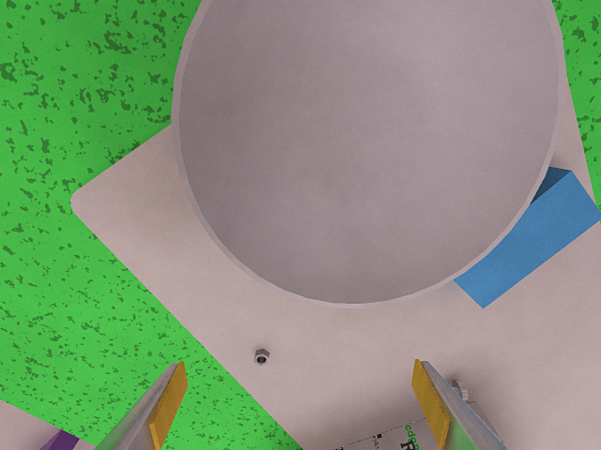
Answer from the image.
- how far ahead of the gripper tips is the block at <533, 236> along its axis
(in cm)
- About 4.8 cm along the axis.
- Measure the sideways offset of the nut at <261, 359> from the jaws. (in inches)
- It's 1.1 in to the left.
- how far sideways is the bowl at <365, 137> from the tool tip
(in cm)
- About 3.5 cm to the right.
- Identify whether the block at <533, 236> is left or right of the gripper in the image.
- Right, as far as I can tell.
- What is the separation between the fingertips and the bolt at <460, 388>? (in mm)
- About 158 mm.
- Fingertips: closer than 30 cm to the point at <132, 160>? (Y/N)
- Y
